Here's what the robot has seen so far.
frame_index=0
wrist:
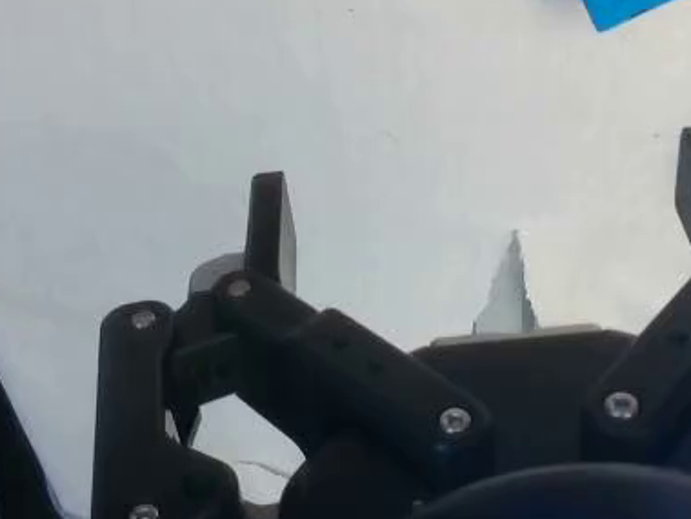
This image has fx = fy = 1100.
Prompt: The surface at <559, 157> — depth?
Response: That's 25.8 in.

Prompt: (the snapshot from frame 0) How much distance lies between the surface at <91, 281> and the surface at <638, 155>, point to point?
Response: Close to 14.0 in.

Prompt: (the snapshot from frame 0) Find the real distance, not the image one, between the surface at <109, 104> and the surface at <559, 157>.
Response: Close to 10.3 in.

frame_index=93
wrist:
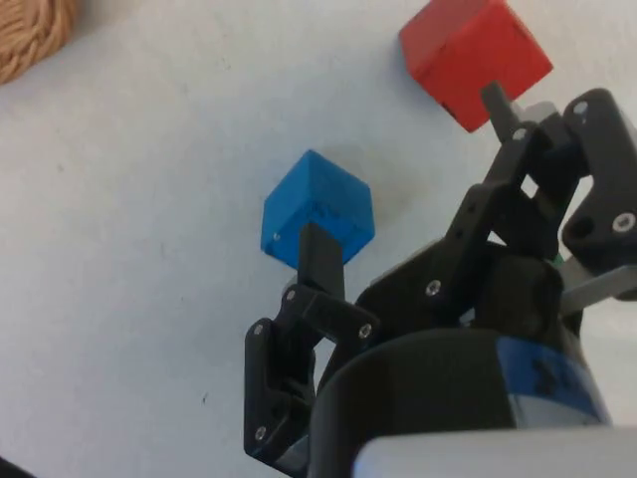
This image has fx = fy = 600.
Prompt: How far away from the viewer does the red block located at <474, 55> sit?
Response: I'd estimate 10.8 in.

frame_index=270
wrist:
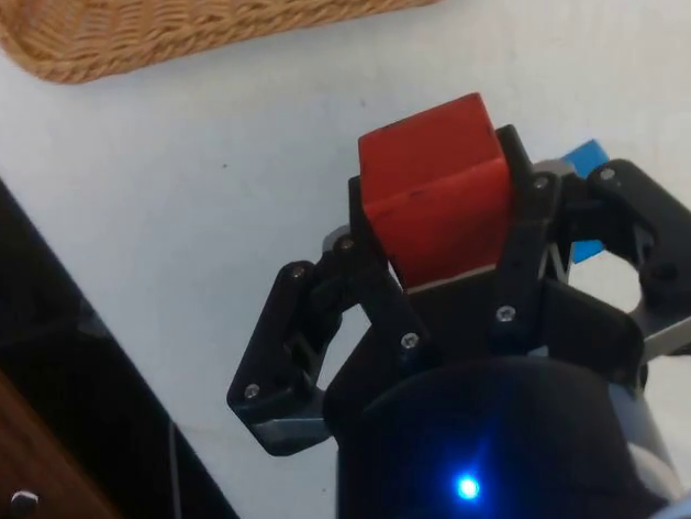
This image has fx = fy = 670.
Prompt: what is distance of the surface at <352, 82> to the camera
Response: I'd say 17.1 in.

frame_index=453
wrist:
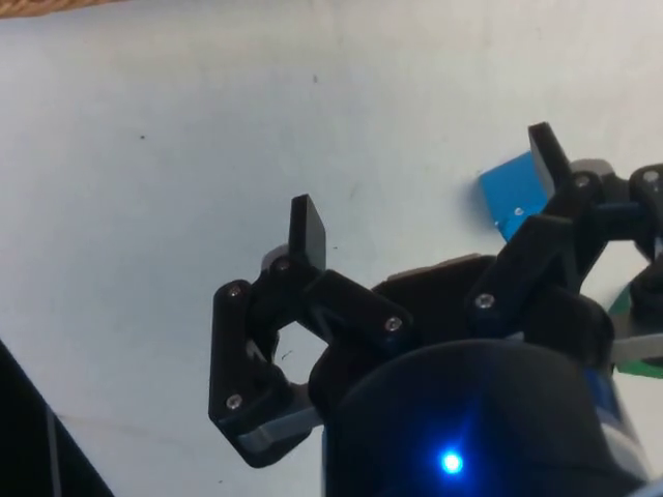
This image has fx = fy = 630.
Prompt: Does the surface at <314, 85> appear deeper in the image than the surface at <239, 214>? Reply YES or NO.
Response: NO

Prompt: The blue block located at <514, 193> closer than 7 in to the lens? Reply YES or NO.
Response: NO

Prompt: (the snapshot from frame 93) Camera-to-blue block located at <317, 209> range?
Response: Somewhere near 13.2 in.

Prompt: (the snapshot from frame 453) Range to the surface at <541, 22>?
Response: Approximately 13.6 in.

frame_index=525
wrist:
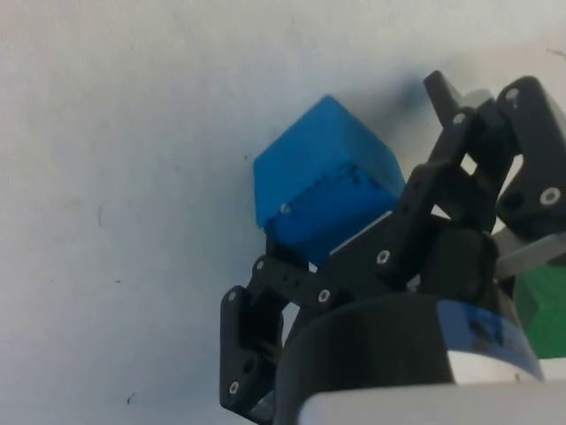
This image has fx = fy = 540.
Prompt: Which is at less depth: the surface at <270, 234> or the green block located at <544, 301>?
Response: The surface at <270, 234> is the nearer one.

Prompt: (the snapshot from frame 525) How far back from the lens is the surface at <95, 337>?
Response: The depth is 13.3 in.

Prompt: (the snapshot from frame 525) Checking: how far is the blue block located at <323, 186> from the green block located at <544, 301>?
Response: 5.7 in or so.

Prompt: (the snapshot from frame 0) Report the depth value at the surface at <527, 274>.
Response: Roughly 28.3 in.

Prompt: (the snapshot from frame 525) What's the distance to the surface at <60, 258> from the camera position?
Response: It's 11.5 in away.

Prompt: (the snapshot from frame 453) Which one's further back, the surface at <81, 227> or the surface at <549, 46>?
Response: I'd go with the surface at <81, 227>.

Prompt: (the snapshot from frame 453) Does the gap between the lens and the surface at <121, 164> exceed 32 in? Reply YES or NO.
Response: NO

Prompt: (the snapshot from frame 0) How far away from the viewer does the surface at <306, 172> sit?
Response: The depth is 26.2 in.

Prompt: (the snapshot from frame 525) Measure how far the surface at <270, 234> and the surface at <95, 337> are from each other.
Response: ~6.9 in

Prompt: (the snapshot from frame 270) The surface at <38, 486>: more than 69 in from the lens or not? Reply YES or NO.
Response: NO

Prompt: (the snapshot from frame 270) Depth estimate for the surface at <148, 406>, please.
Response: That's 30.1 in.

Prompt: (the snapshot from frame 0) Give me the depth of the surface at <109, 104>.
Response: About 25.1 in.

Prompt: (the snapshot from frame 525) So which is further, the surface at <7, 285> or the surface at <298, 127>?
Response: The farther one is the surface at <7, 285>.

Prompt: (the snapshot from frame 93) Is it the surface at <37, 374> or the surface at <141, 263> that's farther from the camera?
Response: The surface at <37, 374>.

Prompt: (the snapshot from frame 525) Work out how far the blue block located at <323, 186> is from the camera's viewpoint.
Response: The depth is 8.2 in.

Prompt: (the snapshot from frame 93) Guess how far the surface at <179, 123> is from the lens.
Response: Around 14.0 in.

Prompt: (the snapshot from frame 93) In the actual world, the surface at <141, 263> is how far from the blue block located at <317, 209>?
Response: Close to 6.1 in.

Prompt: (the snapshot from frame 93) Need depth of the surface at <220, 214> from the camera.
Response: 15.7 in.

